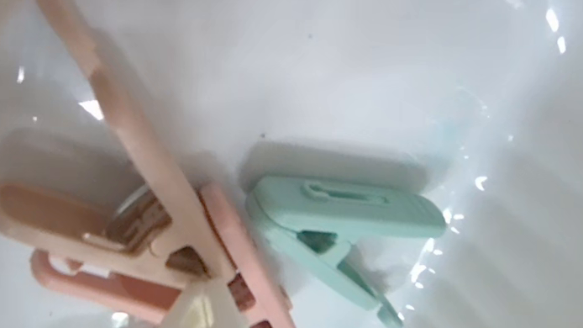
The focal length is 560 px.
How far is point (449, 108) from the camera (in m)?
0.14
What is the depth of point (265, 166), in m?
0.14
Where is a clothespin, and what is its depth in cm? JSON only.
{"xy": [308, 216], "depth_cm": 13.3}
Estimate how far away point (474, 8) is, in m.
0.13
